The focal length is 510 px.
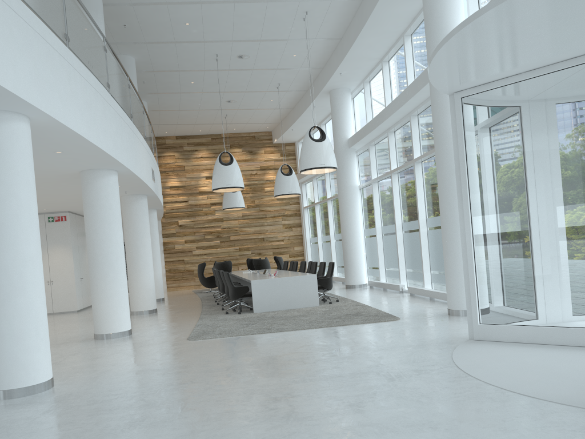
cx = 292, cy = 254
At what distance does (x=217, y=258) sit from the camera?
22225mm

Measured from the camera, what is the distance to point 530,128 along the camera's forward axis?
5805mm

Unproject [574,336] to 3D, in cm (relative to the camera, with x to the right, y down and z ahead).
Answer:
(311, 90, 560)

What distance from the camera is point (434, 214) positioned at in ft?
37.1

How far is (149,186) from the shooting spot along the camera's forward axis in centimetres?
1192

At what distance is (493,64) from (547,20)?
3.40 feet

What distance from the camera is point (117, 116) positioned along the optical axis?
8912mm

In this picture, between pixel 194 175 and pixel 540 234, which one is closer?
pixel 540 234

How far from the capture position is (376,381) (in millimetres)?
4882

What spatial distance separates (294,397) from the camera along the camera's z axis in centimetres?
459

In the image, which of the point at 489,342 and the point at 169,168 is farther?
the point at 169,168

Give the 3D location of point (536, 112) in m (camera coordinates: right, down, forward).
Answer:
(2.77, -1.61, 5.75)

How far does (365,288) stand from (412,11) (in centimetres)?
765

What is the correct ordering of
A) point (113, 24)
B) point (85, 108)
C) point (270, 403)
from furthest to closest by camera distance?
point (113, 24)
point (85, 108)
point (270, 403)

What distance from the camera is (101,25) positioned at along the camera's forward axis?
9422 millimetres

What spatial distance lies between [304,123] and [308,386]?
15.9 metres

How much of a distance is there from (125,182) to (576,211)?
875 centimetres

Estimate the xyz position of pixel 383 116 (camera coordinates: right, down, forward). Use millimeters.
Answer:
(2235, -3412, 12508)

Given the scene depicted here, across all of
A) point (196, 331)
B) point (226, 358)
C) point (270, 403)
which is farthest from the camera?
point (196, 331)

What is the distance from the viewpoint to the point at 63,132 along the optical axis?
658 centimetres

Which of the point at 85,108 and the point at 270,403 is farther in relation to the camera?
the point at 85,108

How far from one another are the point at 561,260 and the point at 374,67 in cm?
979

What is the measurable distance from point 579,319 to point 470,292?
48.7 inches
